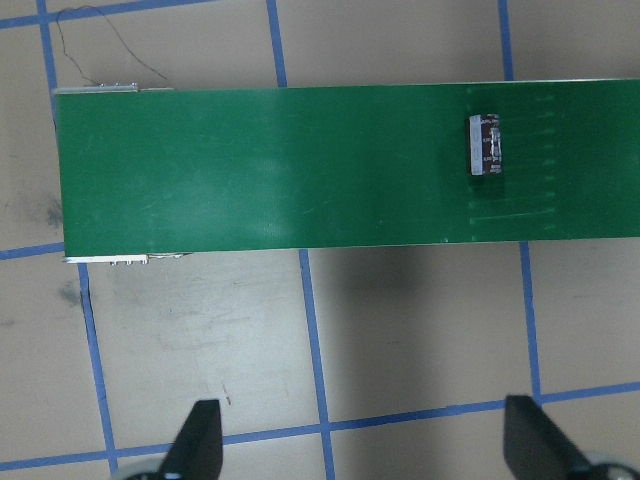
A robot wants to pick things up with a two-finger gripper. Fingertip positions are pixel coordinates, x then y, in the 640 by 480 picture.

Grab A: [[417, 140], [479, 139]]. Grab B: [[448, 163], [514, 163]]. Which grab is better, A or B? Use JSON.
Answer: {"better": "B", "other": "finger_hits_object"}

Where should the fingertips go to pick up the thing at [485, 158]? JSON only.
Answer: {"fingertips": [[456, 148], [505, 143]]}

